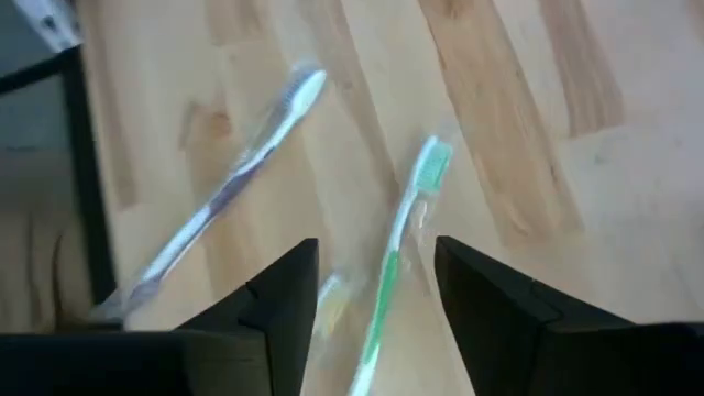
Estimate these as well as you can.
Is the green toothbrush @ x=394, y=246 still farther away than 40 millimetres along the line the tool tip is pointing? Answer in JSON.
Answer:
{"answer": true}
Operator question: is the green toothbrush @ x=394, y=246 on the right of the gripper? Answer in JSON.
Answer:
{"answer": true}
